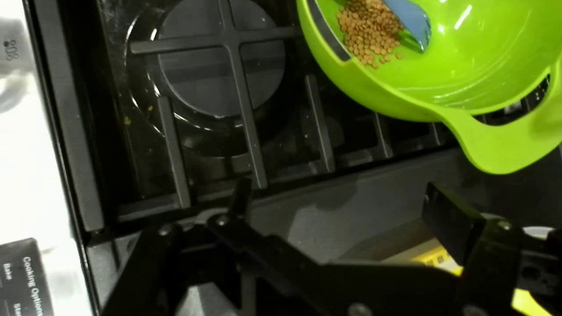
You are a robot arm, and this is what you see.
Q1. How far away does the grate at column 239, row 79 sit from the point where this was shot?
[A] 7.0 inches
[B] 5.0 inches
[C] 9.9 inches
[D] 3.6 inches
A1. [C]

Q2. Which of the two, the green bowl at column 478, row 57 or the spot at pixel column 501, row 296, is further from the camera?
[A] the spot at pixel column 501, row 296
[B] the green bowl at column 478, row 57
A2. [B]

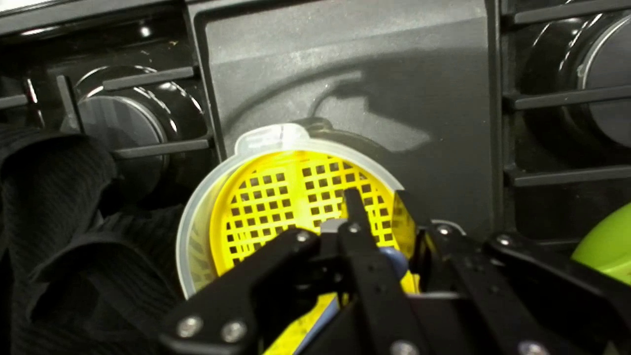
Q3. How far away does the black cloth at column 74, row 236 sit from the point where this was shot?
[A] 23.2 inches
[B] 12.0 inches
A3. [B]

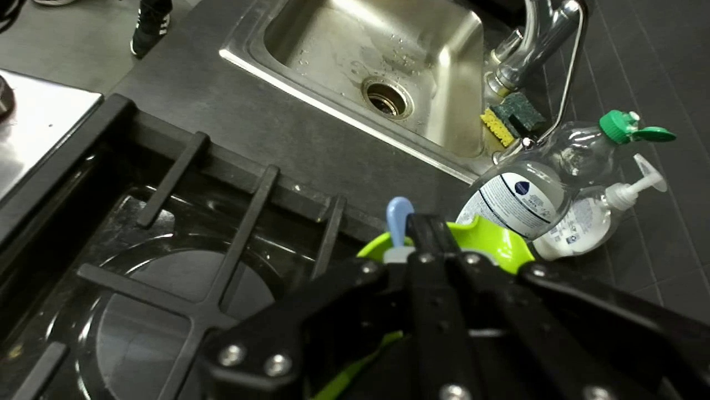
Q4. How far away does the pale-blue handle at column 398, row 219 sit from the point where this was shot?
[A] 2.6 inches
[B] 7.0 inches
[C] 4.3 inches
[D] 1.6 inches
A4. [B]

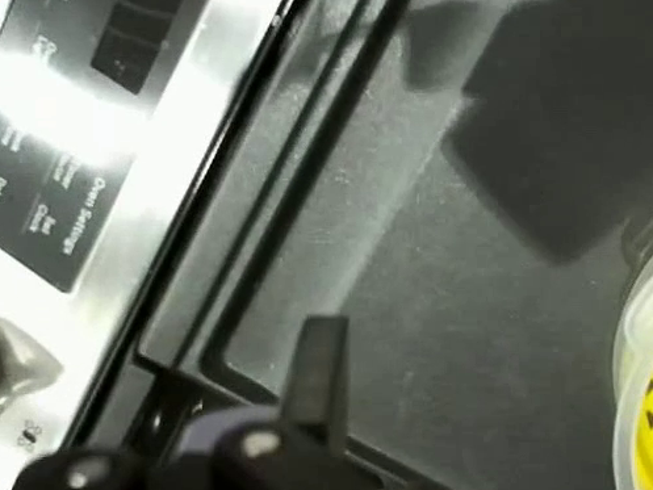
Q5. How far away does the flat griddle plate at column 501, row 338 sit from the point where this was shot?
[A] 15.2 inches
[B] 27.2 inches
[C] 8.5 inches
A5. [A]

